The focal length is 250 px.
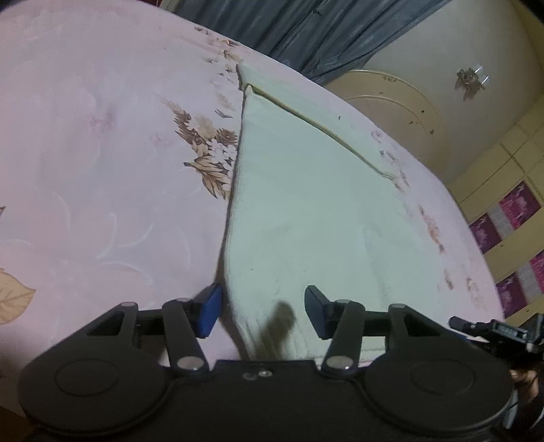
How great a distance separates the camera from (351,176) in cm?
39.0

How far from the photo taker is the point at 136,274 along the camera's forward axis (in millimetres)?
135

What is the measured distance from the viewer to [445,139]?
200.4cm

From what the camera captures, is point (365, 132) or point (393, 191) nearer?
point (393, 191)

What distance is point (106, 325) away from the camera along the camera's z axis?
7.8cm

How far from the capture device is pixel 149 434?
0.036 m

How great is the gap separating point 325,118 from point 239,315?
1.643 feet

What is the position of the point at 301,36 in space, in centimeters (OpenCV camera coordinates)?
(24.7, -136.1, 135.6)

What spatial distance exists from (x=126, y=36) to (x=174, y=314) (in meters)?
0.453

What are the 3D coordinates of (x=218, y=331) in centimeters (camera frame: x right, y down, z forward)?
(-3.0, 6.2, 14.7)

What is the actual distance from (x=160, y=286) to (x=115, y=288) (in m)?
0.029

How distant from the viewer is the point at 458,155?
2.143 metres

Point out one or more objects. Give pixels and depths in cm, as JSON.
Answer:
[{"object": "cream rounded board", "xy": [390, 99], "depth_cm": 173.8}, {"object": "pale green knit garment", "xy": [306, 211], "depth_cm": 26.0}, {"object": "blue curtain", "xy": [323, 30], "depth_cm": 132.5}, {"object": "pink flowered bed sheet", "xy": [85, 153], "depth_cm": 15.5}]

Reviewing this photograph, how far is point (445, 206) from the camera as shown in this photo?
2.776 ft

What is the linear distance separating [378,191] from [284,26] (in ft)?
5.156

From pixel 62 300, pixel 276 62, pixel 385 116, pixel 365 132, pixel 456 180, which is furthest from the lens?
pixel 456 180

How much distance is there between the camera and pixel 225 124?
280 millimetres

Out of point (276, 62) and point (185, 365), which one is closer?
point (185, 365)
